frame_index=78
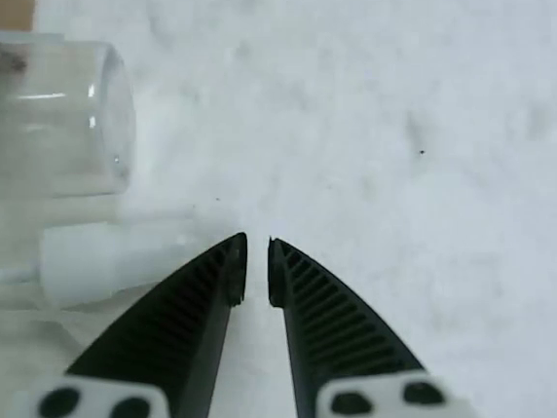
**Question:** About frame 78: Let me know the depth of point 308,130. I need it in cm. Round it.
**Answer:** 18 centimetres

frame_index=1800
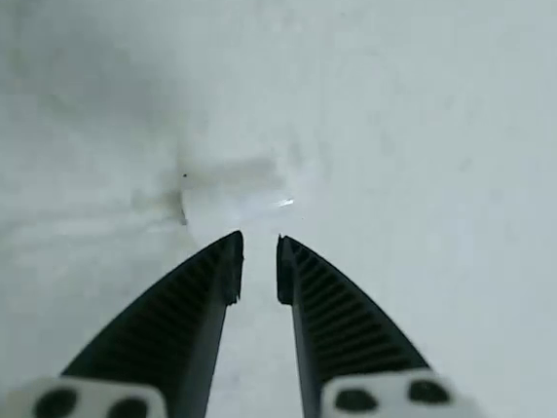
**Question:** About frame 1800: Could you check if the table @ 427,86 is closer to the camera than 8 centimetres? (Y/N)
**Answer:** N

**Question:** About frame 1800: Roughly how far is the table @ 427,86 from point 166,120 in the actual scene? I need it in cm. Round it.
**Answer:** 10 centimetres

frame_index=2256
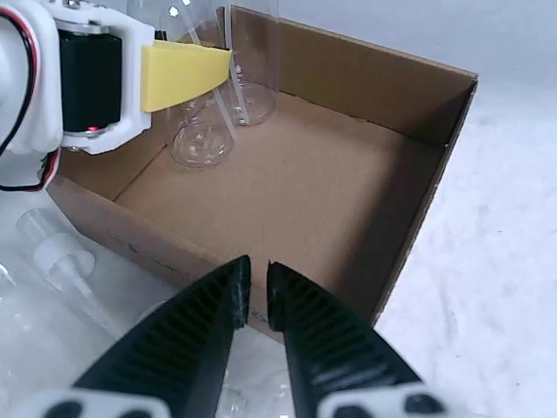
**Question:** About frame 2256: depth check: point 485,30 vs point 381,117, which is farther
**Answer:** point 485,30

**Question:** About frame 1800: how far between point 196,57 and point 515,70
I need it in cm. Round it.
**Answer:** 13 centimetres

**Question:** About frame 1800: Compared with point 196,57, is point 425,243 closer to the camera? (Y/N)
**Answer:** N

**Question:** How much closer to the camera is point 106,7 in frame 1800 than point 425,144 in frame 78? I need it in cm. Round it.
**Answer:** 3 centimetres

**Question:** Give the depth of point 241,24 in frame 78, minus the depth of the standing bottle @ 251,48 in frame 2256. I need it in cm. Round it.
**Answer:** -7 centimetres

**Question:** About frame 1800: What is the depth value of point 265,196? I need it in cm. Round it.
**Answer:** 18 centimetres

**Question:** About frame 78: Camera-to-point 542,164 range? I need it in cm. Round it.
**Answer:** 19 centimetres

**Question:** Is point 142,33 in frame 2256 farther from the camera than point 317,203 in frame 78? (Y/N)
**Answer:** N

